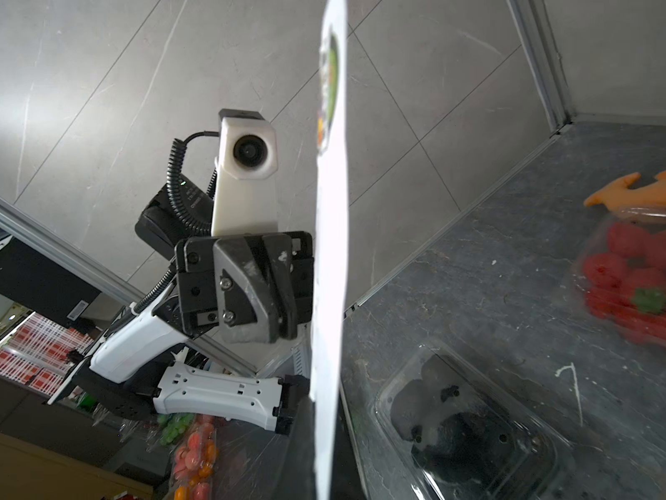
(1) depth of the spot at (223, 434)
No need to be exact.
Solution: Roughly 75 cm from the viewpoint.
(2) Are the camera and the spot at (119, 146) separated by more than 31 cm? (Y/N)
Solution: Y
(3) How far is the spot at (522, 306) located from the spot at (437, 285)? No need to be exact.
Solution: I get 16 cm.
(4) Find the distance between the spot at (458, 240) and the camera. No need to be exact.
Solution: That's 62 cm.
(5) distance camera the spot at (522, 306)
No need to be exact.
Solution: The depth is 45 cm.
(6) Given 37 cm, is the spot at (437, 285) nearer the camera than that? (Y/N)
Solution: N
